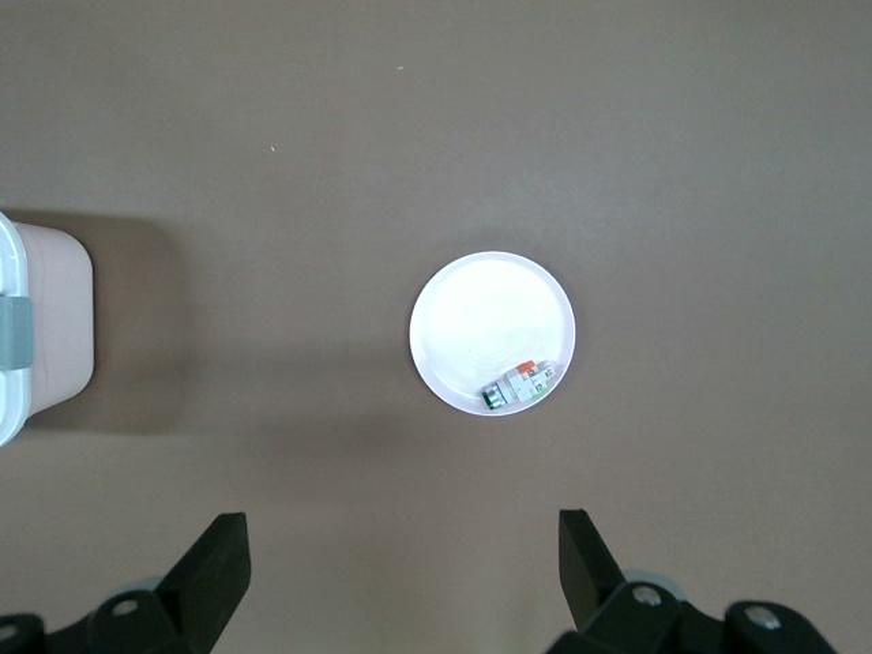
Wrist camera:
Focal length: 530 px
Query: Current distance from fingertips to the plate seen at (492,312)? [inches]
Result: The gap is 17.6 in.
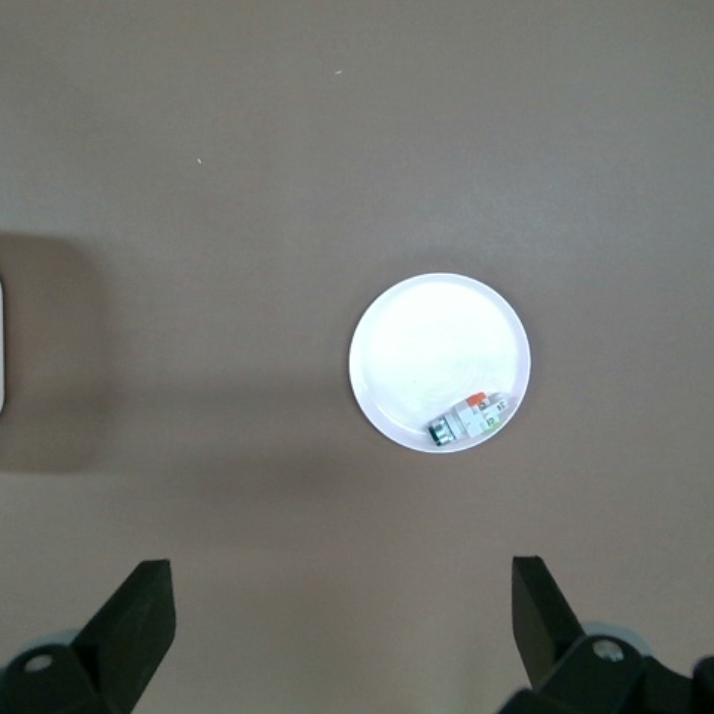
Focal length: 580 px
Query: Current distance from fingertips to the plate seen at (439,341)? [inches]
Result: The gap is 17.5 in.
